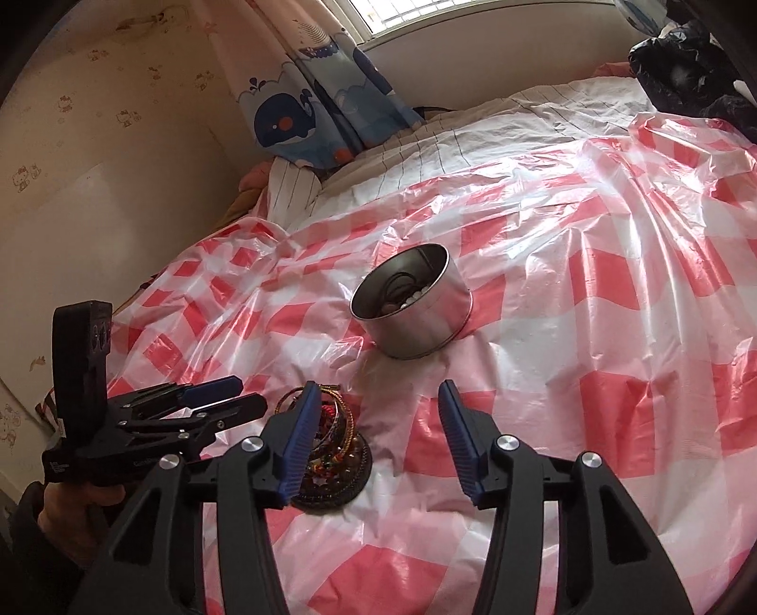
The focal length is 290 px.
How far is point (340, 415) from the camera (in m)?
0.19
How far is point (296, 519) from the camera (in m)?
0.16
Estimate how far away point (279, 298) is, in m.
0.40
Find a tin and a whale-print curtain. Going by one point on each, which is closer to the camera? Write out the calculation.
Tin: pixel (417, 308), depth ≈ 20.9 cm
Whale-print curtain: pixel (303, 118), depth ≈ 82.9 cm
Comparison: 20.9 < 82.9
Closer: tin
